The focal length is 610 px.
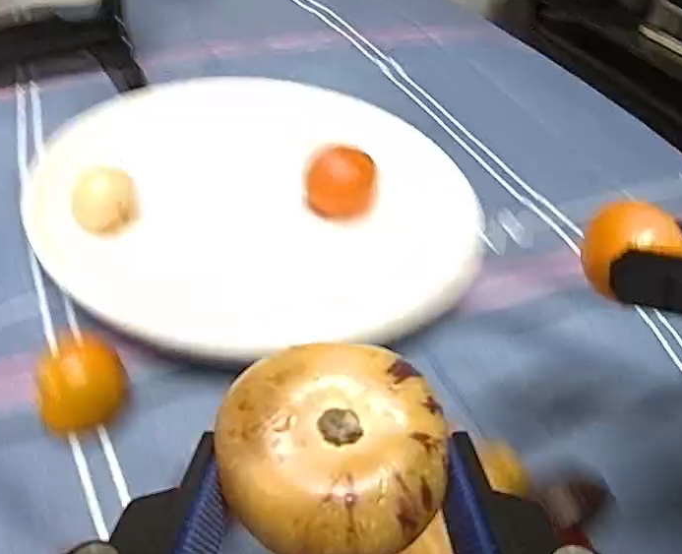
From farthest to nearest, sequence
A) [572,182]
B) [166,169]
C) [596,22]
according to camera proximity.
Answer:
1. [596,22]
2. [572,182]
3. [166,169]

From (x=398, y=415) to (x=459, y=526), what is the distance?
24 mm

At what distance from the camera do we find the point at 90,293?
252 millimetres

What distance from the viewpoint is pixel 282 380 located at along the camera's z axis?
11.4cm

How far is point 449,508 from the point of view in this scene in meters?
0.109

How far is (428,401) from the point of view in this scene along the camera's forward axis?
0.116 m

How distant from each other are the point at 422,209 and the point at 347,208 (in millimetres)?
52

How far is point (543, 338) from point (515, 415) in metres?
0.057

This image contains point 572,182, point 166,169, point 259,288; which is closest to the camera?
point 259,288

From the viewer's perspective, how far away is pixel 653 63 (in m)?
1.018

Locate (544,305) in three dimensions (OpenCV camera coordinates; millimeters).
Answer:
(115, 16, 329)

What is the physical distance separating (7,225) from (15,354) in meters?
0.100

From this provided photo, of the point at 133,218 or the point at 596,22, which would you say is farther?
the point at 596,22

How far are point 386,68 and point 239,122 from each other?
17.3cm

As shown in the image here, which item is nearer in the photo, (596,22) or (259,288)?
(259,288)

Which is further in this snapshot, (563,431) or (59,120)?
(59,120)

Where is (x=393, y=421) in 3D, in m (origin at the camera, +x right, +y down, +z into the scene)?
(0.010, 0.027, 0.110)

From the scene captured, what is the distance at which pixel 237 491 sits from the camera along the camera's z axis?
0.107 meters

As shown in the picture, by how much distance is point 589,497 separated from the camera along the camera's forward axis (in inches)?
7.89

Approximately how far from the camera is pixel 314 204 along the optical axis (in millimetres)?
354

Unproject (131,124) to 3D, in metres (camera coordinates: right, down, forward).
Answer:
(-0.140, -0.103, 0.381)

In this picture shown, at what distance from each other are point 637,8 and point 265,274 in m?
1.609

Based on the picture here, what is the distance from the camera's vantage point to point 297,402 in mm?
111
